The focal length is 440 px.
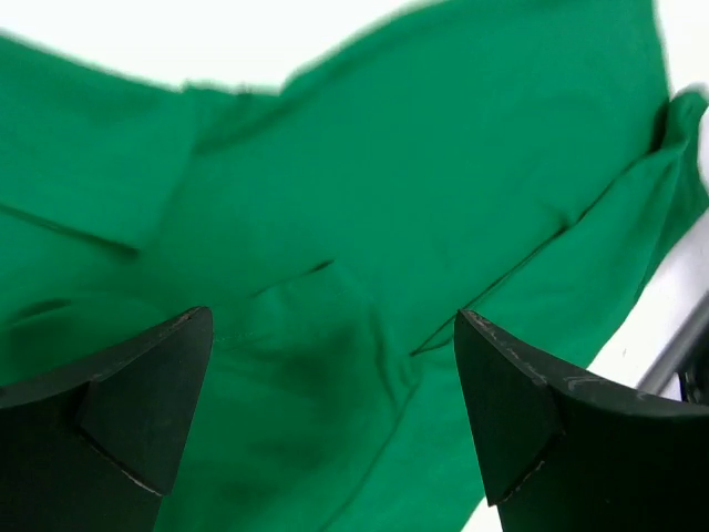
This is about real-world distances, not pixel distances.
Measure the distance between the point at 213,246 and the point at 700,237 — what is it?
0.495 meters

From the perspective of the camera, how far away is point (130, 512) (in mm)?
97

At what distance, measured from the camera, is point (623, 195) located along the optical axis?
0.345 m

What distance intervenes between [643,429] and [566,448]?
0.021 m

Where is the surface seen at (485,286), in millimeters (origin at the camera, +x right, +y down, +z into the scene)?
(88, 10, 273)

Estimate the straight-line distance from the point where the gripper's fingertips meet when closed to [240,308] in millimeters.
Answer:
55

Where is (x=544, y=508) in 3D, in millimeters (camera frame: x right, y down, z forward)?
(38, 45, 81)

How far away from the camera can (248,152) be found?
18.8 cm

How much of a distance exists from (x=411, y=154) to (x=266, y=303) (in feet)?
0.370

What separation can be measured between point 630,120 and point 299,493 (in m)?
0.374

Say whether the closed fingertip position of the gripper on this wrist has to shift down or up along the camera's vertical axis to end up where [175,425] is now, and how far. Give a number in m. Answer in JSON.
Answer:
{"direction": "down", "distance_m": 0.026}

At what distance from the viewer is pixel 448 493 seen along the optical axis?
0.868ft

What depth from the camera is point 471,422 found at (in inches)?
5.04

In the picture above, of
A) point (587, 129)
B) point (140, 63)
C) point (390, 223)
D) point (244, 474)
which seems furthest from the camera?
point (587, 129)

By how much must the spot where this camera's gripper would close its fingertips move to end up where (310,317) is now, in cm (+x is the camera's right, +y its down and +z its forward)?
(-1.1, 0.6, 5.6)

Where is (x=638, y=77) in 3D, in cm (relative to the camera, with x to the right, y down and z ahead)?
(24.1, -15.9, 35.5)

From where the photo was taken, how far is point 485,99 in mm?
263

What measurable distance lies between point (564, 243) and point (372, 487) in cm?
21.1

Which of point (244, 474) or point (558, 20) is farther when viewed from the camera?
point (558, 20)

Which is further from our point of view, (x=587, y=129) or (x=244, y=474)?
(x=587, y=129)

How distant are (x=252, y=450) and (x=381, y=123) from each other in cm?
17.0

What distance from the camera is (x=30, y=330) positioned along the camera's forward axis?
0.495 ft

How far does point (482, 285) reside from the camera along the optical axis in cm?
27.1

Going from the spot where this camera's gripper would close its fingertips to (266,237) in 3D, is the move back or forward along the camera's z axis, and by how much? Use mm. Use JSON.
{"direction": "forward", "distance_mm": 46}

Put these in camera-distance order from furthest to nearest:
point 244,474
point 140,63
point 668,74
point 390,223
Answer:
point 668,74
point 390,223
point 244,474
point 140,63

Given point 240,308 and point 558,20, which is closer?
point 240,308

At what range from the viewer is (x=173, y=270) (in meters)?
0.174
